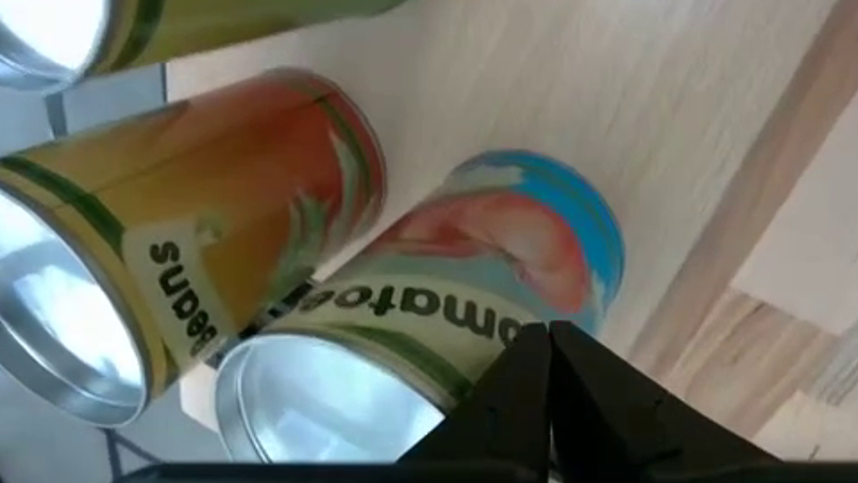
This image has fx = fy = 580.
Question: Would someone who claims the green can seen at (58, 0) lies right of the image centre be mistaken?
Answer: yes

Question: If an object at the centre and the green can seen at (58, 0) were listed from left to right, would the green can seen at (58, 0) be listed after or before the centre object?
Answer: before

